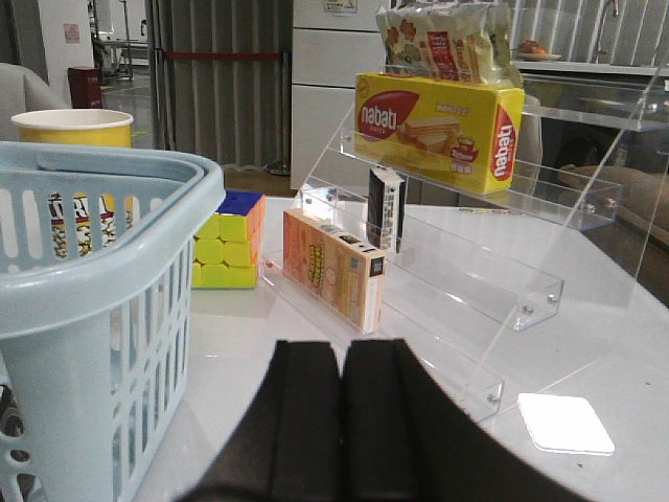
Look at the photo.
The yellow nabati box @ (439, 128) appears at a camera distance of 483 mm.
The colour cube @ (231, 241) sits 553 mm from the camera.
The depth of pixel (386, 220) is 488 mm.
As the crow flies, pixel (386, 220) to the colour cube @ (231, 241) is 174 mm.
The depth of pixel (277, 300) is 562 mm.
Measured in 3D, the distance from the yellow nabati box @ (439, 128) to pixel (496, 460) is 439 mm.
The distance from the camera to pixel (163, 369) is 323 mm.
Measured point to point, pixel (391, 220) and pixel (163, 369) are 253 mm apart.
